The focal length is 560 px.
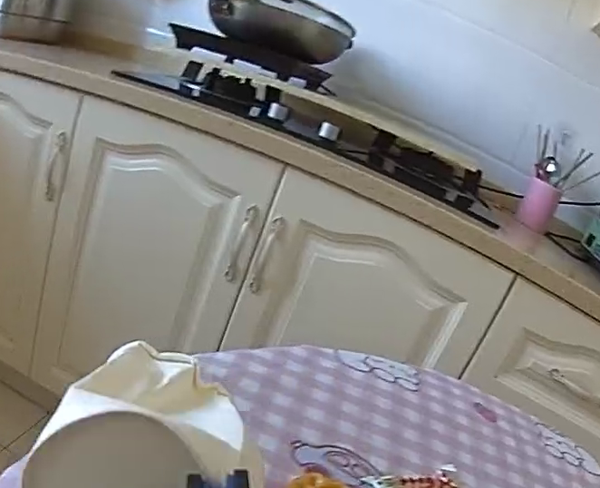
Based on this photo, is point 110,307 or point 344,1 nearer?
point 110,307

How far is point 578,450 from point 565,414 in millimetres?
449

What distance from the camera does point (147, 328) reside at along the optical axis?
103.6cm

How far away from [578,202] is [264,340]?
0.906 m

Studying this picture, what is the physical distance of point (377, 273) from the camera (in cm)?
90.0

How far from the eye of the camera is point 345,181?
0.877m

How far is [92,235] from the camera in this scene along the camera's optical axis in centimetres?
102.2

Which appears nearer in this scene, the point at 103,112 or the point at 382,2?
the point at 103,112

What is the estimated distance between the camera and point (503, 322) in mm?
860

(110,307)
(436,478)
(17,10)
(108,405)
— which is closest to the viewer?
(108,405)

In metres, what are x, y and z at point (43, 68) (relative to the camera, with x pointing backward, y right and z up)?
(-0.967, -0.477, 0.361)

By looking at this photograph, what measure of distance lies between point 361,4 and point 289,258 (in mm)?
805

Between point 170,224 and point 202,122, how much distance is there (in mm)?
193

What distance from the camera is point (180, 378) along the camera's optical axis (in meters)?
0.153

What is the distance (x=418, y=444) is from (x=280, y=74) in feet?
2.753

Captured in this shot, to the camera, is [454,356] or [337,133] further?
[337,133]

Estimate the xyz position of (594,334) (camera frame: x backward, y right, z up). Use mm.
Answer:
(-821, 489, -123)

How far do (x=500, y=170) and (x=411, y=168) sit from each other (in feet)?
1.242

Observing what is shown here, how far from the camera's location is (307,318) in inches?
37.27

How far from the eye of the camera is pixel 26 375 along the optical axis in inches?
45.34

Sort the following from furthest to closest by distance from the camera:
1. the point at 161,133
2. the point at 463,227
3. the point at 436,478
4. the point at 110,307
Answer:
the point at 110,307
the point at 161,133
the point at 463,227
the point at 436,478

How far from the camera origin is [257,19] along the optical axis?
1069 millimetres

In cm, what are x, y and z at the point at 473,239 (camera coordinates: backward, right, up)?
(-84.5, 27.1, 1.5)
